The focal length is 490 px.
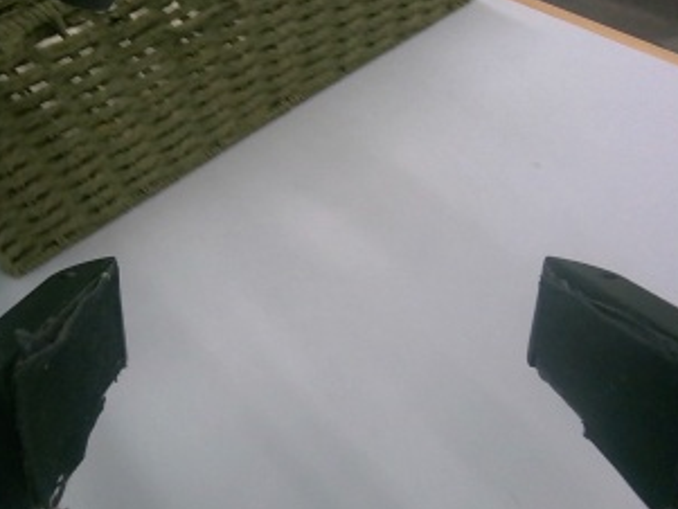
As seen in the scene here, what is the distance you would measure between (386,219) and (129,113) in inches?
5.65

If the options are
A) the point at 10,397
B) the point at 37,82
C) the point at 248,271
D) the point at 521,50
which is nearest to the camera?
the point at 10,397

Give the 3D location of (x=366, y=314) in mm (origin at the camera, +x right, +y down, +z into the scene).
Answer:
(12, 28, 236)

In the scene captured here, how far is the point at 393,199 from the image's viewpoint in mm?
275

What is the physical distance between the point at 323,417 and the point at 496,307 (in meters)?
0.095

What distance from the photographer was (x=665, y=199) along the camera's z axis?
0.886ft

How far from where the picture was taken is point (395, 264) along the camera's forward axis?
0.251m

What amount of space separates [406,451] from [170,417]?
0.101 metres

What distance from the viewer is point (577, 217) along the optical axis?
265 mm

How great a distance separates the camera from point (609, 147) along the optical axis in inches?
11.50

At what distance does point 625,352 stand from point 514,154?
0.766 feet

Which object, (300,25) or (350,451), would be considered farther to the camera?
(300,25)

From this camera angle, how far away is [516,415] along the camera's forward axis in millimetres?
209

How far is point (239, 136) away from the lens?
0.299m

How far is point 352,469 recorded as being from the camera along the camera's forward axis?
0.197 metres

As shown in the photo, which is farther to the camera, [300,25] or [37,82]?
[300,25]

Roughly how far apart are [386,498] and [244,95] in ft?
0.723

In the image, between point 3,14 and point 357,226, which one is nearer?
point 357,226

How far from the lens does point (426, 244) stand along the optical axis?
10.15 inches

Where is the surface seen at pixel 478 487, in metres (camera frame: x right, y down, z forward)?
(0.053, 0.089, 0.194)

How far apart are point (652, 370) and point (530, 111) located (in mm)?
269

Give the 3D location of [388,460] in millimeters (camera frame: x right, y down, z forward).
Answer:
(19, 82, 199)

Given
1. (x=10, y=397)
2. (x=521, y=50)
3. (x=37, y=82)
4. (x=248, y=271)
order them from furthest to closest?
(x=521, y=50) > (x=248, y=271) > (x=37, y=82) > (x=10, y=397)
